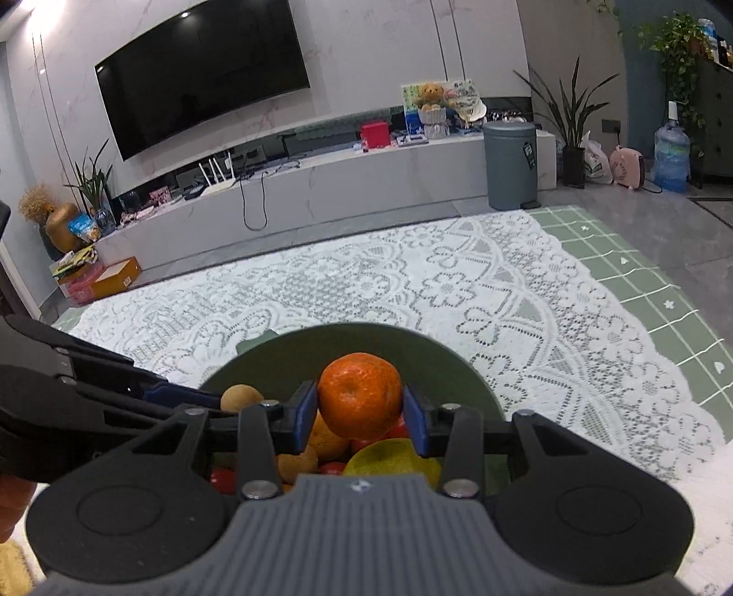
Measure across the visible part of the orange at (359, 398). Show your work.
Actual span ≈ 3.8 cm
Endpoints: (359, 352), (359, 439)
Span in the image = 439 - 352 = 87 px
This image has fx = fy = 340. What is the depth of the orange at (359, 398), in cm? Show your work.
Depth = focal length * actual span / span in the image = 340 * 3.8 / 87 = 14.9 cm
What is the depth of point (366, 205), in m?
1.652
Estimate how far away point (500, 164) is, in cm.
133.5
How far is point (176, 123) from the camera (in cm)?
148.4
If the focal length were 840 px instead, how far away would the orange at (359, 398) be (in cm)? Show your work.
Depth = focal length * actual span / span in the image = 840 * 3.8 / 87 = 36.7 cm
